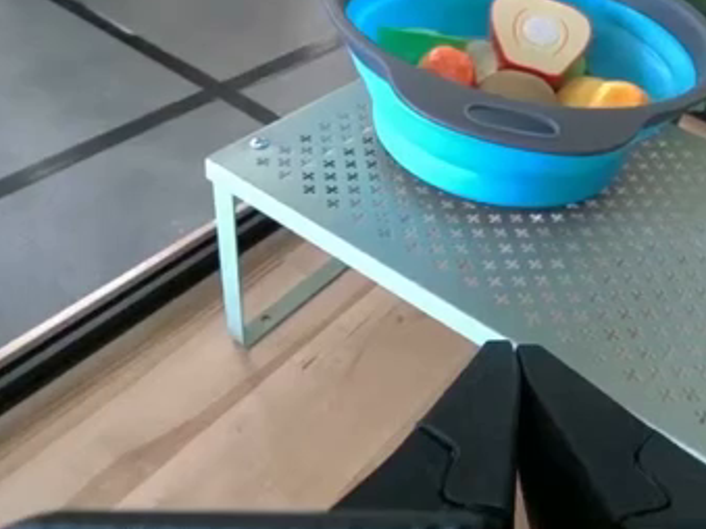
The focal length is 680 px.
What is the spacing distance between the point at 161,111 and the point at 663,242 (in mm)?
2083

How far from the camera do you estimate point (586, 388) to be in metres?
0.084

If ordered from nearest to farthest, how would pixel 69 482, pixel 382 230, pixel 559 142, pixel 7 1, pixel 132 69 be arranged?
pixel 559 142, pixel 382 230, pixel 69 482, pixel 132 69, pixel 7 1

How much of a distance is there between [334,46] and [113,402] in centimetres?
234.2

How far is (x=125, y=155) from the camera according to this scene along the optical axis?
203.6 cm

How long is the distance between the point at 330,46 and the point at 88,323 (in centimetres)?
229.4

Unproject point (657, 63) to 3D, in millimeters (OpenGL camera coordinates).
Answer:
(166, 110, -349)

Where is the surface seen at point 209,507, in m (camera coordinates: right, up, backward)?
(-0.077, -0.133, -0.382)

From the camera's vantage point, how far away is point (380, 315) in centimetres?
48.5

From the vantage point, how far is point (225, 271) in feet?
1.347

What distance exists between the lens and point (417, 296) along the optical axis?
299 mm

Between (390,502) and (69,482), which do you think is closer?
(390,502)

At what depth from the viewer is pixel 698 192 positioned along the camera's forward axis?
1.163 ft

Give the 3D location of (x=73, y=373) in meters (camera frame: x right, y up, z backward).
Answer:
(-0.169, -0.067, -0.442)

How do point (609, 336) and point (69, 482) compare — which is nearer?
point (609, 336)

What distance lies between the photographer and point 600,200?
0.345m

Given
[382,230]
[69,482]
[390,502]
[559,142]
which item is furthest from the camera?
[69,482]

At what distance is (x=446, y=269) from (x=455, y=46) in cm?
12.6

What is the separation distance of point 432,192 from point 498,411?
0.892 ft

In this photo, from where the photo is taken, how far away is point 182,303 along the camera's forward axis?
48.7 cm

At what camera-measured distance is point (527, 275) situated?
303 mm

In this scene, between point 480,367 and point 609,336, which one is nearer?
point 480,367

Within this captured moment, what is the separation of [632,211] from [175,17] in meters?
2.639
